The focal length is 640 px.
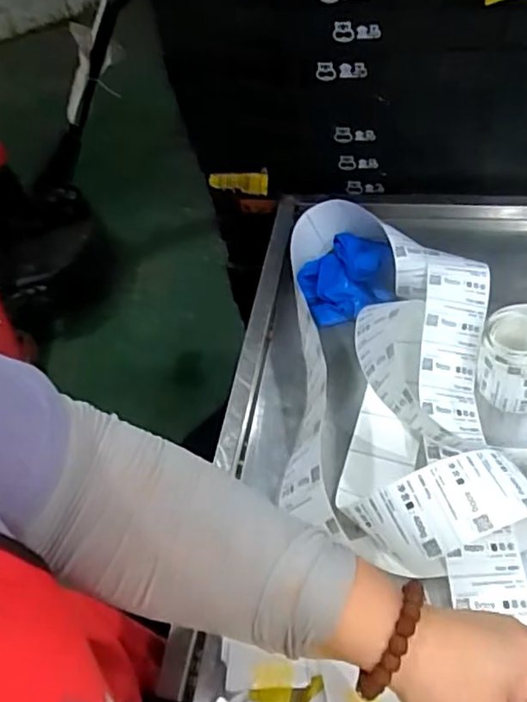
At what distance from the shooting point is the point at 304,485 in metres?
0.516

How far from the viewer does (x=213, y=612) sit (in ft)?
1.169

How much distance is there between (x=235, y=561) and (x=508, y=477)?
0.241 metres

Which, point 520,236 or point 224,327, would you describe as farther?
point 224,327

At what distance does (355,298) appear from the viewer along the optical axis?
0.658 m

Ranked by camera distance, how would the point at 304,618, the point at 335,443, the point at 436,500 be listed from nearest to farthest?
the point at 304,618
the point at 436,500
the point at 335,443

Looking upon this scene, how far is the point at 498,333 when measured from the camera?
1.914ft

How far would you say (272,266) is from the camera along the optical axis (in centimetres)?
69.4

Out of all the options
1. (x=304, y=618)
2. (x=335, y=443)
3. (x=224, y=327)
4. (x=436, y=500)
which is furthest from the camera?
(x=224, y=327)

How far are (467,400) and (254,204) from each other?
1.228 ft

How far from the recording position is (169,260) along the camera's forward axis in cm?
184.0

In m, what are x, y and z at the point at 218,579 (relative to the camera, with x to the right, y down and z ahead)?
(-0.022, 0.119, 0.349)

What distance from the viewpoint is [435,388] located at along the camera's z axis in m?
0.585

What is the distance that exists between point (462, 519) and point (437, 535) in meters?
0.022

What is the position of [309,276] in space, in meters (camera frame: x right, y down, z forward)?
(0.049, -0.079, 0.669)

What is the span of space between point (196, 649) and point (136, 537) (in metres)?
0.207

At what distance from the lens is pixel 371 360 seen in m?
0.562

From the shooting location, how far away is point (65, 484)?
1.130ft

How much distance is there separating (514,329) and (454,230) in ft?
0.682

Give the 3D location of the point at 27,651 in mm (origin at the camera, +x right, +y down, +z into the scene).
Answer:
(-83, 106, 246)

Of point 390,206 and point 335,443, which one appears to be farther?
point 390,206

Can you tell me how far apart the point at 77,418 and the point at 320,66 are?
17.16 inches
